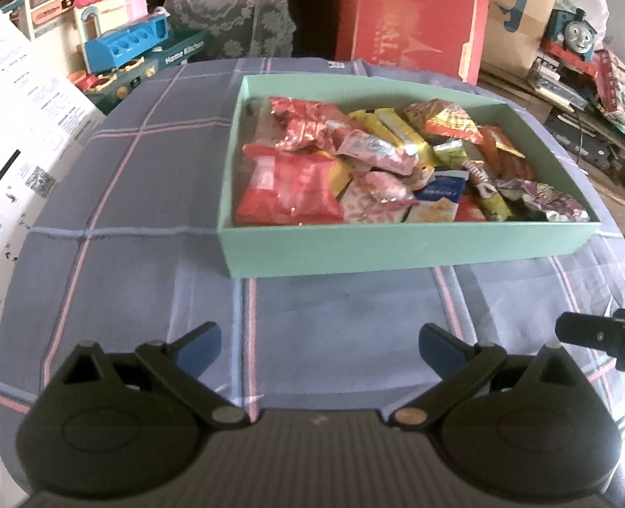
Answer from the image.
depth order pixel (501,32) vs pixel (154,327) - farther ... pixel (501,32)
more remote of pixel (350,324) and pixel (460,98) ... pixel (460,98)
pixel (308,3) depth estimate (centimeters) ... 66.4
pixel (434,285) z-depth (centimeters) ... 23.5
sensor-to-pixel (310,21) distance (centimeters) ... 70.7
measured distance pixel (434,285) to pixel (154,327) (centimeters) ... 21.6
